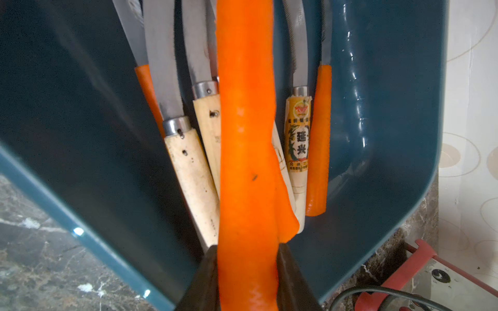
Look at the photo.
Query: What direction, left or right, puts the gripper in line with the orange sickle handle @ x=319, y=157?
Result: Right.
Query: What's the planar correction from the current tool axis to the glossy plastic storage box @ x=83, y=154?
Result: Left 7.6 cm and up 5.2 cm.
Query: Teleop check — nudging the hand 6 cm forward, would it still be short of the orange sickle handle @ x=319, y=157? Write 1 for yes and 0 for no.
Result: 1
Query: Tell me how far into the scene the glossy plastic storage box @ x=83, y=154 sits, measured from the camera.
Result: Approx. 8.0 cm.
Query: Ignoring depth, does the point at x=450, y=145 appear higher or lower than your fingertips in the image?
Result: Higher.
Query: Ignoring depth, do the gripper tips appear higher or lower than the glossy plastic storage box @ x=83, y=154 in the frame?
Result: Lower.
